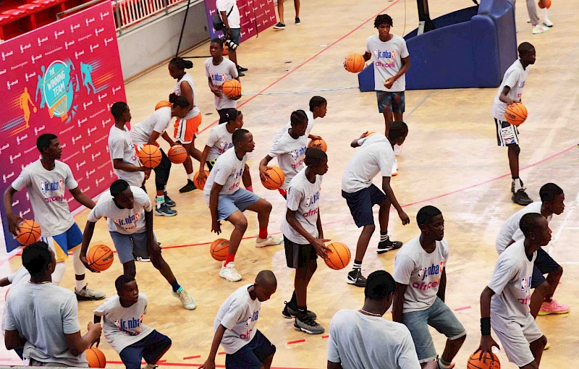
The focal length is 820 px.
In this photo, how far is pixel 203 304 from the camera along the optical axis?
834cm

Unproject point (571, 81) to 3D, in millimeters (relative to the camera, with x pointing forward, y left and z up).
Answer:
(14484, -4999, 1829)

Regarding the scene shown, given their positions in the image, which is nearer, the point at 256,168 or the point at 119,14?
the point at 256,168

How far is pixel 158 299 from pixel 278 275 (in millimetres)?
1291

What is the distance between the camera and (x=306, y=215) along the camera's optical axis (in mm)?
7402

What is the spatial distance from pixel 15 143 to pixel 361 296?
4.75 metres

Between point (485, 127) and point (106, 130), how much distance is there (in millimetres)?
5742

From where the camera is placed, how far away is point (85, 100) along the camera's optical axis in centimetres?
1136

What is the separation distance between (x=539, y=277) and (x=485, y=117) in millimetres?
6873

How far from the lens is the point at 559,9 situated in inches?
791

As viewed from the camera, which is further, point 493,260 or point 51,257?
point 493,260

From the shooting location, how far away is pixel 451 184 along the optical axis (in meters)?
10.7

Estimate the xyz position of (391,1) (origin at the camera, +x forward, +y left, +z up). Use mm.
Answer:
(23766, -2959, 5318)

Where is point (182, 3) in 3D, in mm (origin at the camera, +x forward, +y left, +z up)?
(20453, 2673, 4540)

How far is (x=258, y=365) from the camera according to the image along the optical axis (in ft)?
20.4

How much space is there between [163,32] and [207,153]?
10352 millimetres

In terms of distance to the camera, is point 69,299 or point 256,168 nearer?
point 69,299

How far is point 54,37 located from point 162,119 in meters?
1.87

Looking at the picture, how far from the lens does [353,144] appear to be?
8836 mm

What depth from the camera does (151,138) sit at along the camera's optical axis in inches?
402

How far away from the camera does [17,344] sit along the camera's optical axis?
5.85 meters

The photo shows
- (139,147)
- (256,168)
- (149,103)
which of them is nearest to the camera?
(139,147)

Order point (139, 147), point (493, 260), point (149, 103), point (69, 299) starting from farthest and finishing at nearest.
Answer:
point (149, 103) → point (139, 147) → point (493, 260) → point (69, 299)
